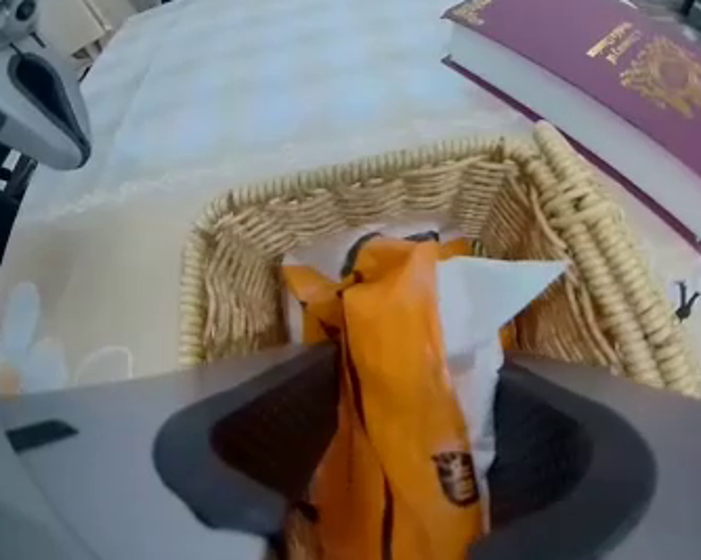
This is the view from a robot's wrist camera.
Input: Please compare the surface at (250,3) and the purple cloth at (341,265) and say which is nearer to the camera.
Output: Can't see any purple cloth.
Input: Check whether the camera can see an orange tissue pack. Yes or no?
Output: Yes.
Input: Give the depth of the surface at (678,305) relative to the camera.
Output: Around 13.0 cm.
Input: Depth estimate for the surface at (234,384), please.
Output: Around 7.6 cm.
